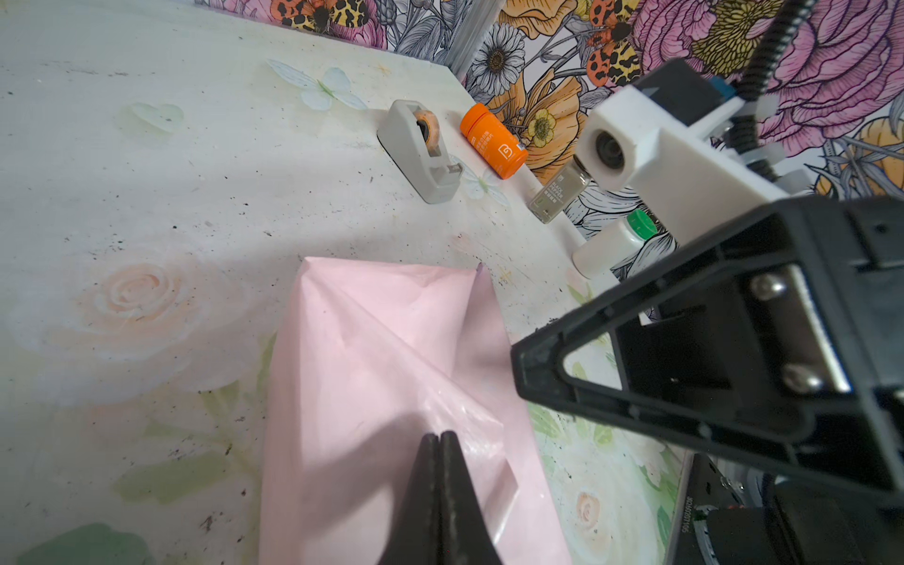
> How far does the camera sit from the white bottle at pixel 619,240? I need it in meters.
about 0.438 m
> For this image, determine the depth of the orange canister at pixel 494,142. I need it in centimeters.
about 48.7 cm
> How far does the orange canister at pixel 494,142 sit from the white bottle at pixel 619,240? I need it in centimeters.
about 22.5 cm
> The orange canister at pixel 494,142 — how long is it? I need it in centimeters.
about 11.4 cm
